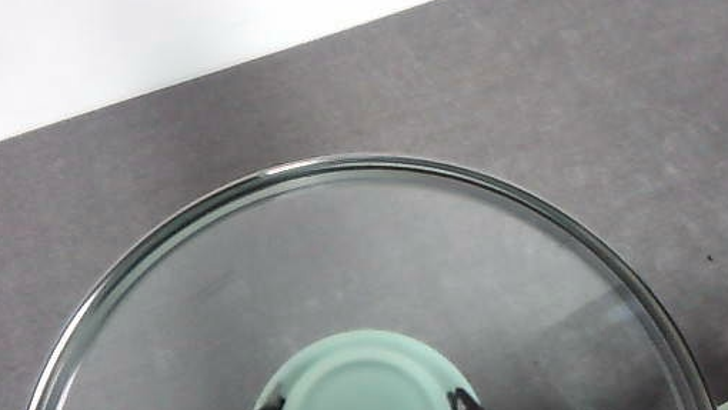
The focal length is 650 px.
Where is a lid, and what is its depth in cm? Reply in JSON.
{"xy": [468, 276], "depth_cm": 42.7}
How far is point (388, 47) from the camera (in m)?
0.527
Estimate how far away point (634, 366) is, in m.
0.402
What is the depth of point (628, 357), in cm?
40.4
